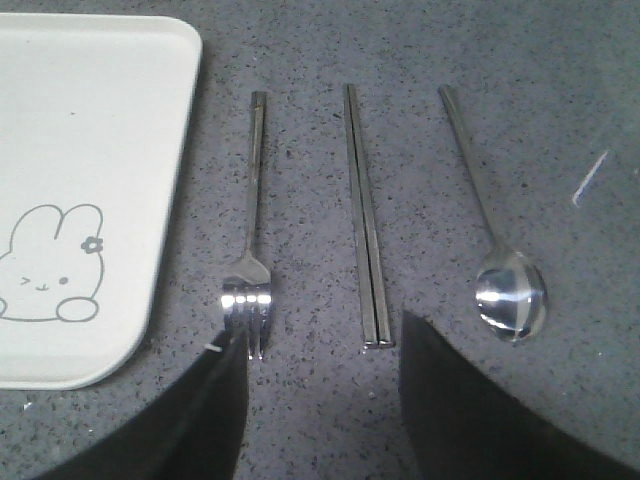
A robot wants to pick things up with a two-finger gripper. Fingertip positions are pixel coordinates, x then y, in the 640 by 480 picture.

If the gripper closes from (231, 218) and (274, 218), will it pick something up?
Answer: Yes

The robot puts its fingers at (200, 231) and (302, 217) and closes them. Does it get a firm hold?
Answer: Yes

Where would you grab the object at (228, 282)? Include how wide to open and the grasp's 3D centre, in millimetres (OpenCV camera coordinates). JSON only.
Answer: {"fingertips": [[227, 217], [277, 216]], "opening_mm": 28, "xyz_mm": [-36, -6, 280]}

